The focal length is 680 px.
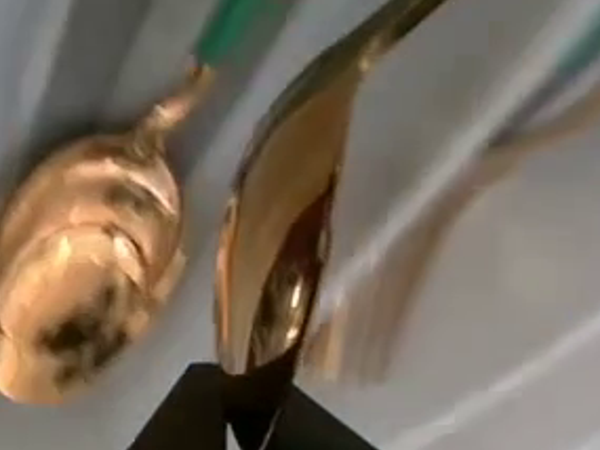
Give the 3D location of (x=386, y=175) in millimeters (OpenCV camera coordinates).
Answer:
(17, -10, 151)

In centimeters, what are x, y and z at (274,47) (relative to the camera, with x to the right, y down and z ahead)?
(-0.5, -3.0, 11.9)

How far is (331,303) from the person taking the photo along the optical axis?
0.178m

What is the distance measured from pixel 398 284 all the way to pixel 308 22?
0.271 ft

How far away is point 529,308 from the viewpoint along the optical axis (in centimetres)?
20.5

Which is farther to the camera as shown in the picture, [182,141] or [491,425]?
[491,425]

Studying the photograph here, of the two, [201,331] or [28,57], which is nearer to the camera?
[28,57]

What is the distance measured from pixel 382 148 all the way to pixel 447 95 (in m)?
0.016

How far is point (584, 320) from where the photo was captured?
207 millimetres

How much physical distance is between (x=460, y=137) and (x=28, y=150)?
0.085 metres

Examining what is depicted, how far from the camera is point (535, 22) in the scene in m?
0.128

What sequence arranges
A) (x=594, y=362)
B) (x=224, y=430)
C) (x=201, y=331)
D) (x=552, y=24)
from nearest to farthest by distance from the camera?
1. (x=224, y=430)
2. (x=552, y=24)
3. (x=201, y=331)
4. (x=594, y=362)

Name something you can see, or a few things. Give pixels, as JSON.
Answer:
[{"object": "spoon", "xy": [289, 202]}]

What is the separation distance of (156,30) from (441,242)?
0.089 meters

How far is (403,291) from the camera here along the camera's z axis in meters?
0.180

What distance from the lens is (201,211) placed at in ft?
0.476

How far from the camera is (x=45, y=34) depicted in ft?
0.348

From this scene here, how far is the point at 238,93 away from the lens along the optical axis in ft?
0.412
